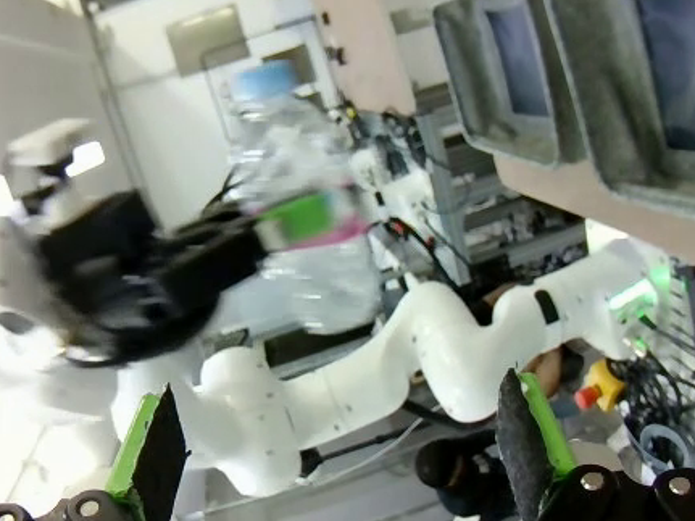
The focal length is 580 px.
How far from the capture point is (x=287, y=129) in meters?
0.335

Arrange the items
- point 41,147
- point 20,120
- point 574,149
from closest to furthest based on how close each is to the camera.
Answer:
point 41,147 < point 574,149 < point 20,120

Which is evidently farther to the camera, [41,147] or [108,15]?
[108,15]

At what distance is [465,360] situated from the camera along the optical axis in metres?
0.814

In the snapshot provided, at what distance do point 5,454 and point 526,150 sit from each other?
2234 mm

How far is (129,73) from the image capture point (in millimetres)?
5432

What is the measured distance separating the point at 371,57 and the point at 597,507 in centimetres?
201.5

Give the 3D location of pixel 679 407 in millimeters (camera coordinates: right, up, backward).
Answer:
(552, -244, -852)

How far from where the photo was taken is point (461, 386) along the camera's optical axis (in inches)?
31.72

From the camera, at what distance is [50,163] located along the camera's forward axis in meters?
0.333

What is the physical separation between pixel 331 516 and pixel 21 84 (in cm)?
364.9

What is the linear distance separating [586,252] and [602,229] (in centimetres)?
131.1

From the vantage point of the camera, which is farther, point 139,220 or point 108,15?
point 108,15

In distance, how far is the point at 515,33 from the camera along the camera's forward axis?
0.746 metres

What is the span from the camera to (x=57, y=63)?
157.97 inches

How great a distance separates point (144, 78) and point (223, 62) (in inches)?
32.10

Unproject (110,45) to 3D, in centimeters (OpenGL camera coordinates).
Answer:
(-235.9, 215.5, -532.8)

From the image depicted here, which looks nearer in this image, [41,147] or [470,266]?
[41,147]

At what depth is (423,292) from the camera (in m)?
0.928

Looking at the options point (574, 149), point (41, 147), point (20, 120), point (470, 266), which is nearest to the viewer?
point (41, 147)

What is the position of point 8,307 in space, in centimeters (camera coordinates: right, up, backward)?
(-20.1, -2.9, -31.1)

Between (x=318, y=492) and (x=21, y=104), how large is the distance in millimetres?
3424

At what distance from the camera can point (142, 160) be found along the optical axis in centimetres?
560.0
